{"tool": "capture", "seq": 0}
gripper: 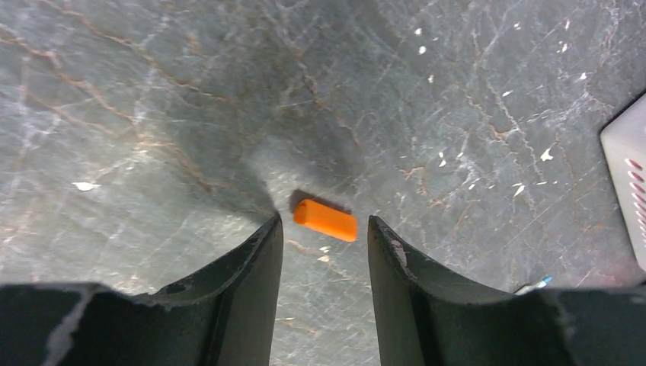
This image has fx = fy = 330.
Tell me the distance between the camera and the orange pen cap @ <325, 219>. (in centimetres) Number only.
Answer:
15.1
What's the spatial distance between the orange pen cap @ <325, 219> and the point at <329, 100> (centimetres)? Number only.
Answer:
5.5
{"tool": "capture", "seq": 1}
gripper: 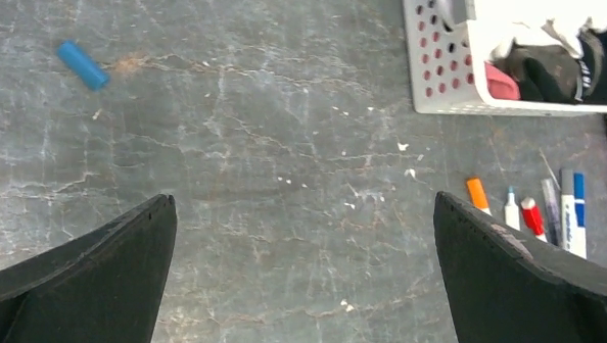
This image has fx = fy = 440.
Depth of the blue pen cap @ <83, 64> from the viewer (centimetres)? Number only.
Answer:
25.5
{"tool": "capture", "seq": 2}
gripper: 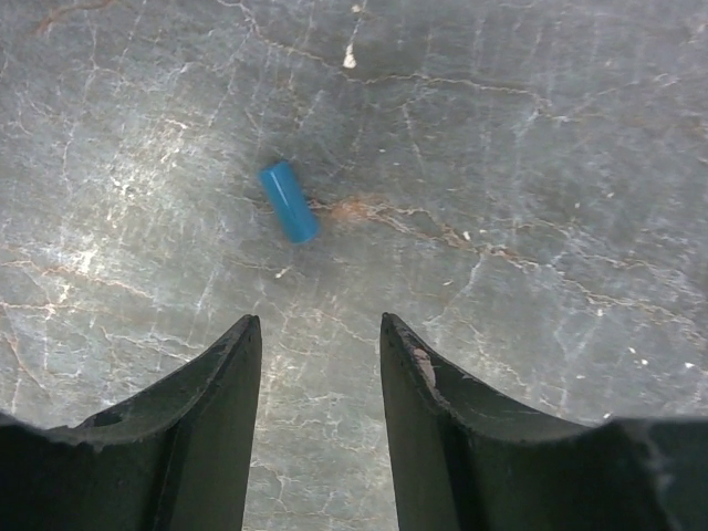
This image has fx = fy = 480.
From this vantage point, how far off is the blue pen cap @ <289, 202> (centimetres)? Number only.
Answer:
17.8
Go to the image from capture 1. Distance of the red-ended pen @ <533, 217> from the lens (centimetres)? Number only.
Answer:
45.7
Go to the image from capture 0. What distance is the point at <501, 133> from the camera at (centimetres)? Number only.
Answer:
16.8
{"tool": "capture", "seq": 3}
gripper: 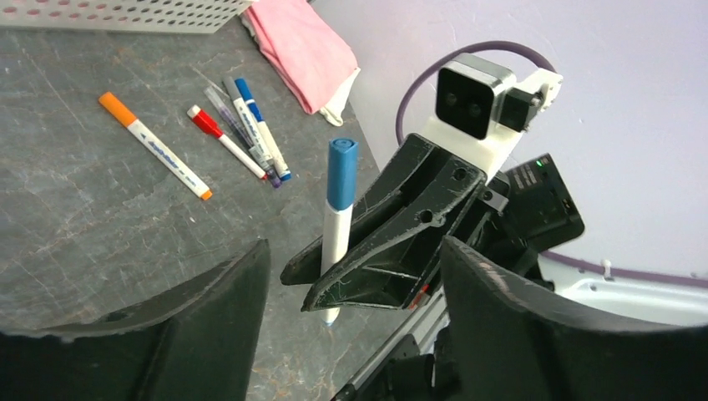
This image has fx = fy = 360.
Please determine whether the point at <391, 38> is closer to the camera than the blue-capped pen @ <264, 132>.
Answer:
No.
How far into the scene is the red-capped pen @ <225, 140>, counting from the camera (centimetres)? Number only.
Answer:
40.2
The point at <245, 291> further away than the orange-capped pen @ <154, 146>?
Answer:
No.
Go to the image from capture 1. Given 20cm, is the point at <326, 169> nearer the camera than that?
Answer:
No.
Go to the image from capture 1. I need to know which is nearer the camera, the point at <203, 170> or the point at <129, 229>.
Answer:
point at <129, 229>
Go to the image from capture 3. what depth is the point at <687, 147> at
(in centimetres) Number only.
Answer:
55.6
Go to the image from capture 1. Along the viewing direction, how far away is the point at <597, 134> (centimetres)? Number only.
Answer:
56.0
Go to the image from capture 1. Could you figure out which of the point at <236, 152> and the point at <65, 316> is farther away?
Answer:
point at <236, 152>
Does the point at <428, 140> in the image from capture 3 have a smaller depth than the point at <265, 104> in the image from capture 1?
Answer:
Yes.
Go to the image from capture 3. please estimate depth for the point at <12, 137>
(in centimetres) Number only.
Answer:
24.6
